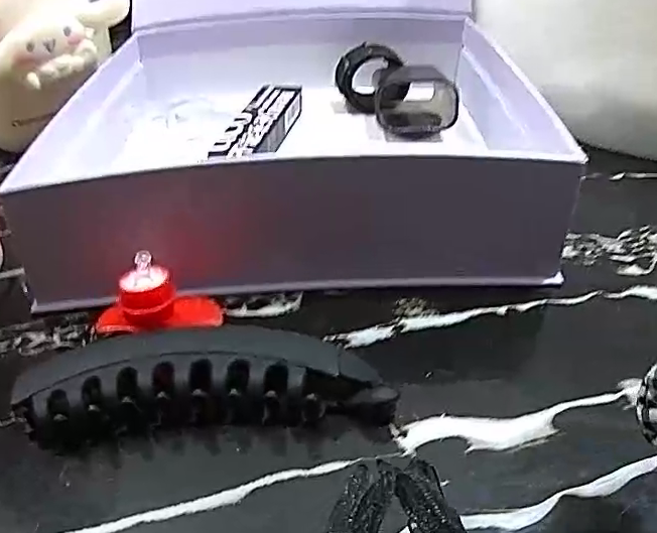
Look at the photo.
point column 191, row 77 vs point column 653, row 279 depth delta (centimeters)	15.7
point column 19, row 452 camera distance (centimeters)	18.6
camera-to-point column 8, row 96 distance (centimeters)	33.5
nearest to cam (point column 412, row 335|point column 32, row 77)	point column 412, row 335
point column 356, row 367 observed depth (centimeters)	19.4
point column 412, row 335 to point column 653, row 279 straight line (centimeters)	12.0
